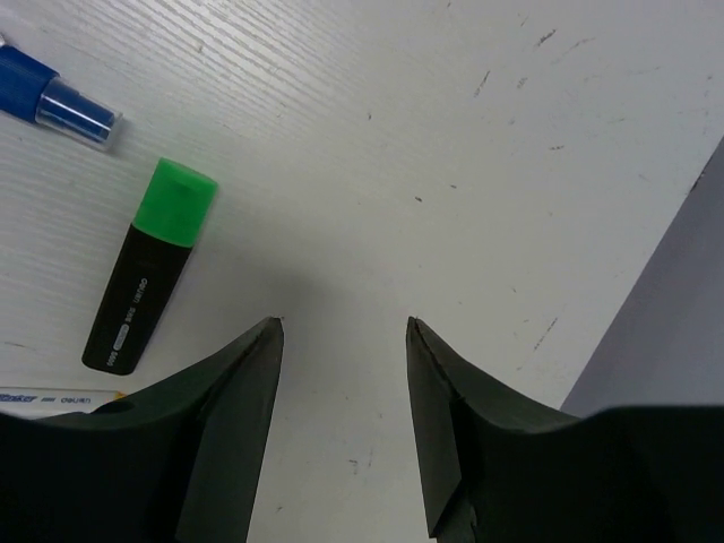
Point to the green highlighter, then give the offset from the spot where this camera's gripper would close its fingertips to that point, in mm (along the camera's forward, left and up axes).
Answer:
[148,268], offset (48, 89, 21)

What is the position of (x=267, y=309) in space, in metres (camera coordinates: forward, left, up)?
(0.237, 0.051, -0.017)

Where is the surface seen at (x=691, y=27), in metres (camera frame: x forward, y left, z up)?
(0.267, -0.200, 0.152)

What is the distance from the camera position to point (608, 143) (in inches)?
10.83

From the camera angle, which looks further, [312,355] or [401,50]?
[312,355]

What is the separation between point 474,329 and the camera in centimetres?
28.9

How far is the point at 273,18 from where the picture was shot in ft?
0.634

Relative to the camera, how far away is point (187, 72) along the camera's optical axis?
18.9 centimetres

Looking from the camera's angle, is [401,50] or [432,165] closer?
[401,50]

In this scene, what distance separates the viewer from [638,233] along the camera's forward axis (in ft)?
1.019

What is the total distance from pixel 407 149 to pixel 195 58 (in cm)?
10.9

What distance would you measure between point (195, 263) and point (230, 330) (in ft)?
0.135

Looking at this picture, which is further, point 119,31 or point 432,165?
point 432,165

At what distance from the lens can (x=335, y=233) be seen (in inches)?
9.29

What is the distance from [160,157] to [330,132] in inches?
3.14

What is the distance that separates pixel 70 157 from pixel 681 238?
0.393 m

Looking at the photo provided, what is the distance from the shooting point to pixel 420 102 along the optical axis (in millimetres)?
227

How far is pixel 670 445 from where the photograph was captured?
3.2 centimetres
